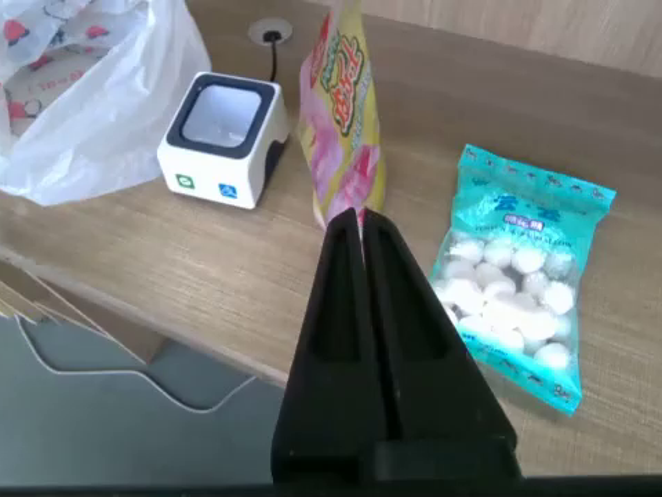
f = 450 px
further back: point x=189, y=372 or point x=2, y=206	Point x=189, y=372.
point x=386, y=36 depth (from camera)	58.0 cm.
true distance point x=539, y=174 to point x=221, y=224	31.1 cm.
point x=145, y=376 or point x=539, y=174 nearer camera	Point x=539, y=174.
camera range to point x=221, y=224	43.6 cm.
